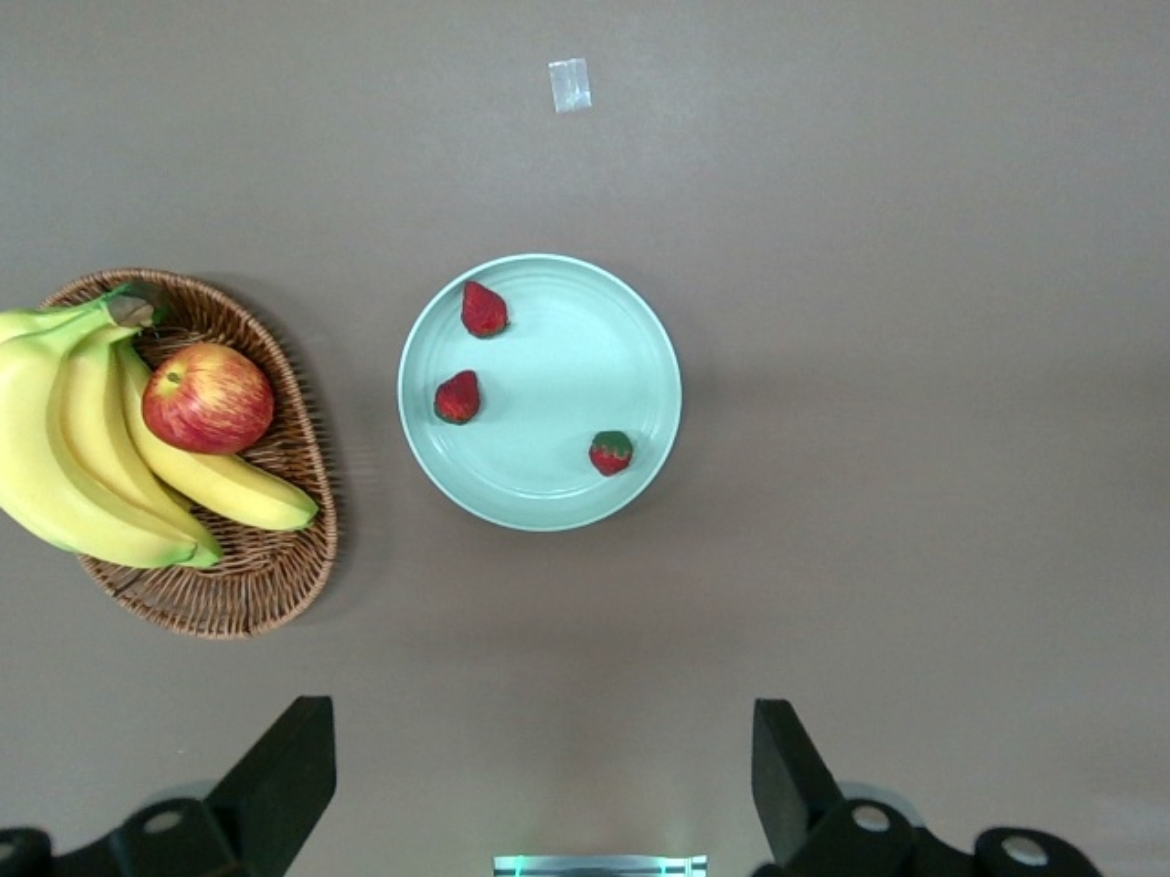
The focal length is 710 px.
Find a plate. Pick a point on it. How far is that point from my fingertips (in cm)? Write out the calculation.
Where the fingertips would meet: at (546, 714), depth ≈ 16.4 cm
Plate: at (549, 364), depth ≈ 50.7 cm
Ahead = object depth − fingertip depth = 50.7 − 16.4 = 34.3 cm
Right of the fingertips ≈ -1.9 cm
Down from the fingertips ≈ -12.1 cm
Distance = √(ahead² + right² + down²) = √(34.3² + (-1.9)² + (-12.1)²) = 36.4 cm
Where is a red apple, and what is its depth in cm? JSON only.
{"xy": [209, 397], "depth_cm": 44.8}
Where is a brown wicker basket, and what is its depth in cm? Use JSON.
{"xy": [275, 567], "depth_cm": 54.6}
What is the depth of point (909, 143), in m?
0.463
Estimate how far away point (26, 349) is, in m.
0.408
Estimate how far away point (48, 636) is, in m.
0.585
